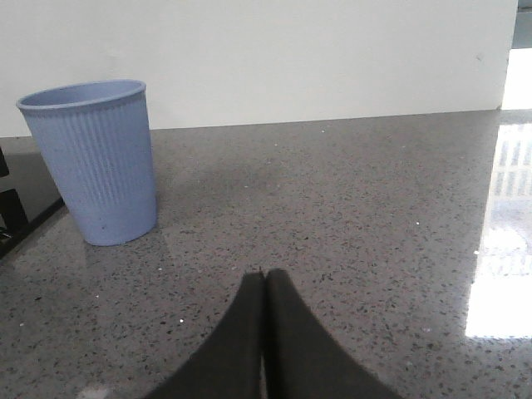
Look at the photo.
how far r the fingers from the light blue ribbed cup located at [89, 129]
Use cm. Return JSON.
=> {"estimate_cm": 19.1}
